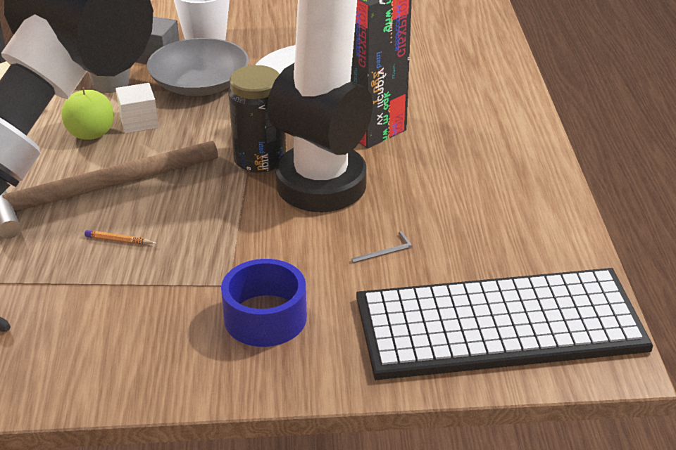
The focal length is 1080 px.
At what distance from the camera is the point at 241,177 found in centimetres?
142.1

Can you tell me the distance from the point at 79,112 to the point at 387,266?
0.48 metres

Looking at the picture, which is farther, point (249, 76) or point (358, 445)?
point (358, 445)

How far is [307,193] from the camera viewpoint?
1.34 meters

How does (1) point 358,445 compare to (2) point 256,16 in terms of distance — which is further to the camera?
(1) point 358,445

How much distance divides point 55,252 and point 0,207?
9.6cm

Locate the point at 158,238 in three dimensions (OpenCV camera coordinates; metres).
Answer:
(-0.220, 0.016, 1.320)

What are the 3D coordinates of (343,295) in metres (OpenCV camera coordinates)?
(0.006, 0.081, 1.237)

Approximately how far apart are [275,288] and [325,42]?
0.29 m

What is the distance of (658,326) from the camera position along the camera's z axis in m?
2.44

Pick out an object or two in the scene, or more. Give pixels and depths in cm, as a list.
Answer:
- keyboard [498, 323]: 117.4 cm
- hex key [385, 251]: 129.2 cm

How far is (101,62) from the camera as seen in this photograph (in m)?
0.94

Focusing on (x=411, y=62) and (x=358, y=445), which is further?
(x=358, y=445)

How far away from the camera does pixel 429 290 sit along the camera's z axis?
121.8 centimetres

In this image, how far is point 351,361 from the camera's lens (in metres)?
1.15

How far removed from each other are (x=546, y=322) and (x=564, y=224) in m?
0.20

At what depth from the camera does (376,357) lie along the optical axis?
1.14 m

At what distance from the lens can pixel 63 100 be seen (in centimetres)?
157.8
